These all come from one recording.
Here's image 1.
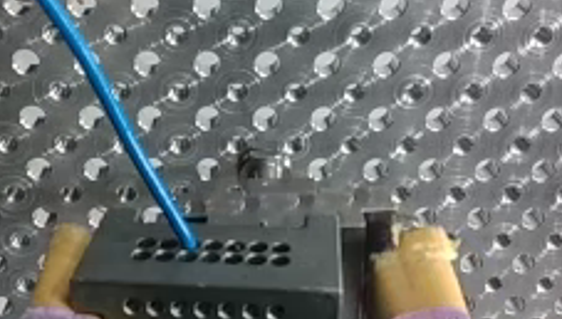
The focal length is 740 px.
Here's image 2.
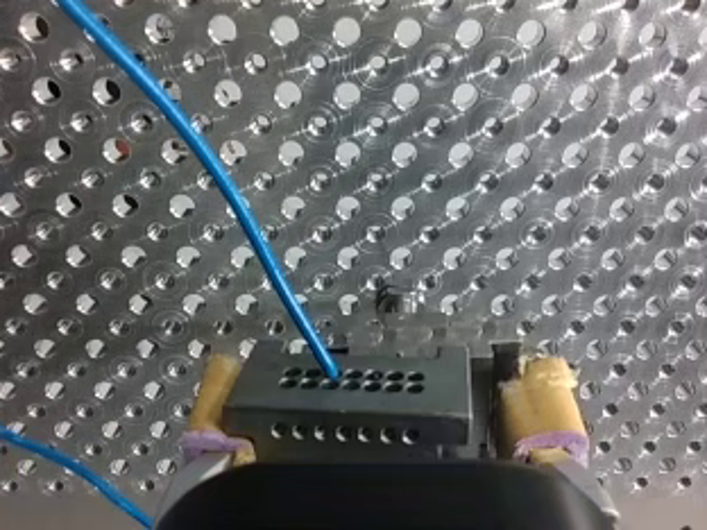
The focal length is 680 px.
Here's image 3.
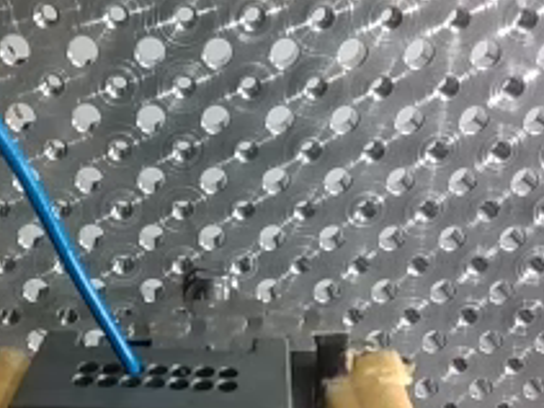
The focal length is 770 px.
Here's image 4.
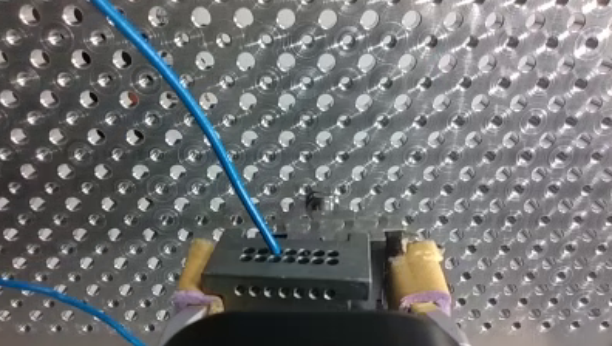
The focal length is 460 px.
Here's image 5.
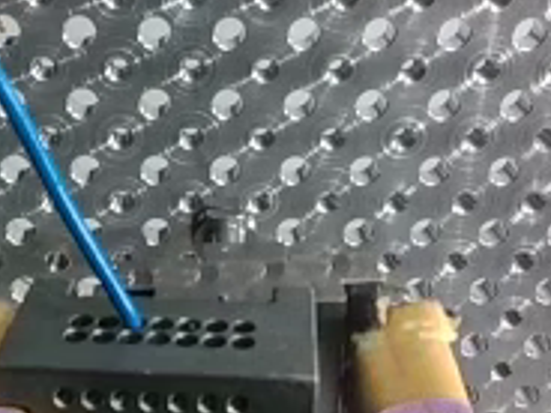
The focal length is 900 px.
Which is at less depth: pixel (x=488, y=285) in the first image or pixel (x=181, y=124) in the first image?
Pixel (x=181, y=124) in the first image.
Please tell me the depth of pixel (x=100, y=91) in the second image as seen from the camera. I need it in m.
About 0.234 meters.
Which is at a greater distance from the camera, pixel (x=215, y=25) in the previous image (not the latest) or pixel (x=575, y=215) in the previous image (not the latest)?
Pixel (x=575, y=215) in the previous image (not the latest).
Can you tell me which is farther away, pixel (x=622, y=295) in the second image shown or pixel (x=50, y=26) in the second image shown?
Pixel (x=622, y=295) in the second image shown.
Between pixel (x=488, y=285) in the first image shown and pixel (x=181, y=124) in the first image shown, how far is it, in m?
About 0.139 meters.
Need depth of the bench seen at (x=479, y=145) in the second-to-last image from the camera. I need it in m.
About 0.256 meters.
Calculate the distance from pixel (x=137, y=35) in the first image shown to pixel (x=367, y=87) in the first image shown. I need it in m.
About 0.080 meters.
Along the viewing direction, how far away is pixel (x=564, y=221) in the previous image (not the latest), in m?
About 0.277 meters.
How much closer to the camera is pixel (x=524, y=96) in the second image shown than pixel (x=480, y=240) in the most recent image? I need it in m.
0.046 meters.
